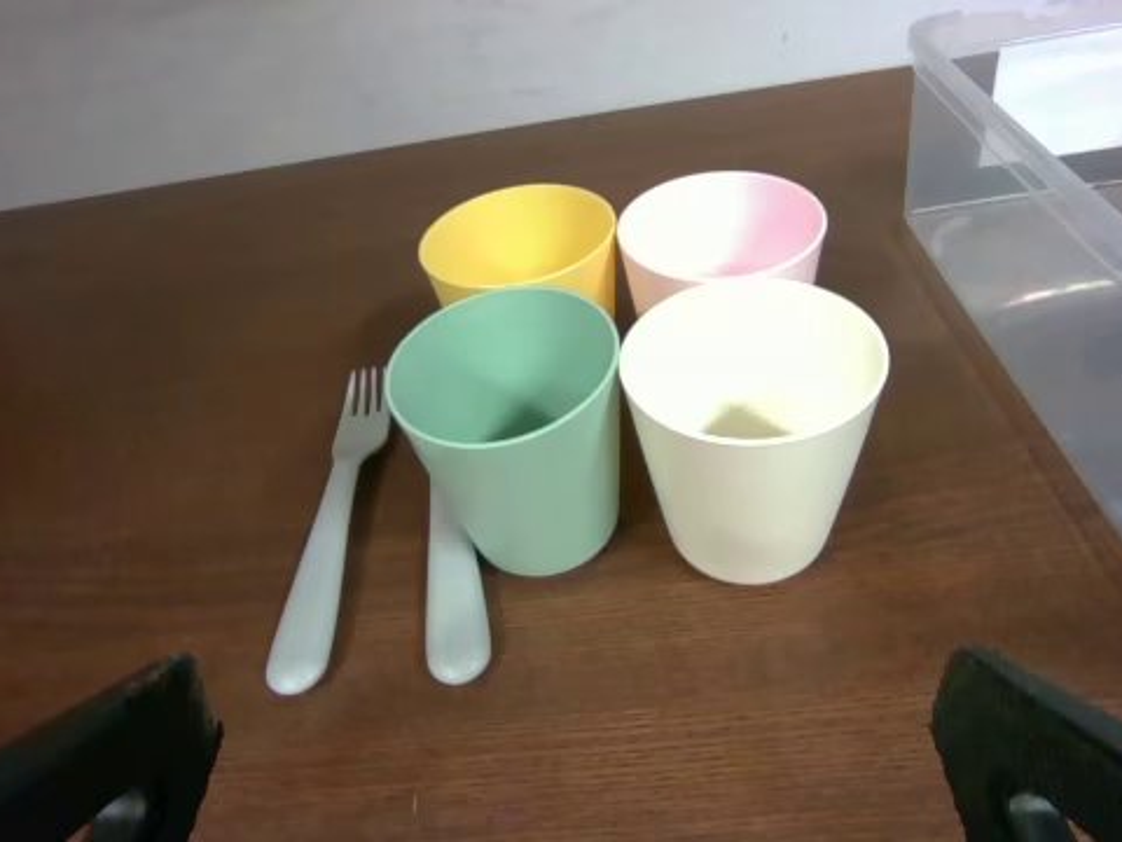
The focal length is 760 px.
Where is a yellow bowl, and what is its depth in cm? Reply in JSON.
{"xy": [529, 235], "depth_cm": 33.1}
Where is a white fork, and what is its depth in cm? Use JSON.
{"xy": [307, 623], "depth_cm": 27.2}
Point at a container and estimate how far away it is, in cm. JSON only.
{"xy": [1118, 162], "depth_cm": 39.6}
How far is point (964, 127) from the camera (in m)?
0.30
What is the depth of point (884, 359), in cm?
21.5
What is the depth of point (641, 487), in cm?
30.5
